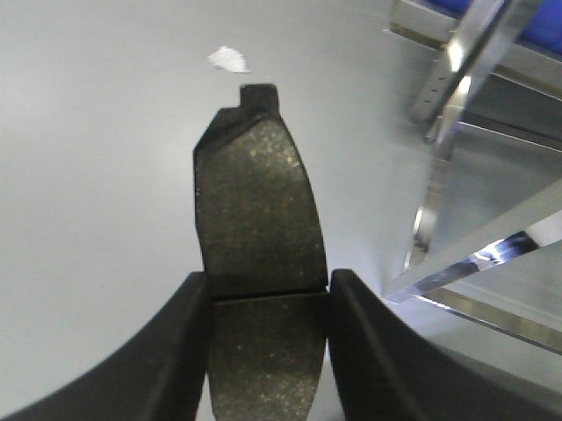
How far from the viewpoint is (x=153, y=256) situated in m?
1.096

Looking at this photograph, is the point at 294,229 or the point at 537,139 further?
the point at 537,139

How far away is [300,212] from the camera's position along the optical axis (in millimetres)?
127

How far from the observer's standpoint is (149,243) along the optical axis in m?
1.108

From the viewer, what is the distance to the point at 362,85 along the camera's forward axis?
1.289 meters

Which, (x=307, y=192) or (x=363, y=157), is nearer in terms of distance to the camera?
(x=307, y=192)

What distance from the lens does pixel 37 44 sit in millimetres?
1327

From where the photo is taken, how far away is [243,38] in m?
1.346

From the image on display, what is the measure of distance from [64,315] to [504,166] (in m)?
1.152

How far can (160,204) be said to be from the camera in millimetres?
1145

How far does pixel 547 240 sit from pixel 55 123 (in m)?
1.194

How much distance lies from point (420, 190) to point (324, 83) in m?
0.418

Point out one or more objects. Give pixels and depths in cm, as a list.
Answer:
- grey floor (88,175): 117.1 cm

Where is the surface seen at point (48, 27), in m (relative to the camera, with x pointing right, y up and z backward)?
(-0.678, 0.502, -1.352)

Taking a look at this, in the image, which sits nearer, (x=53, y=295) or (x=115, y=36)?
(x=53, y=295)

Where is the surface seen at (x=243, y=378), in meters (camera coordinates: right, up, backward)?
(-0.008, -0.059, -0.135)

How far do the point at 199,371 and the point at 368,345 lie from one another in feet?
0.135

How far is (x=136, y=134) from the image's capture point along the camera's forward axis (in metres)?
1.219
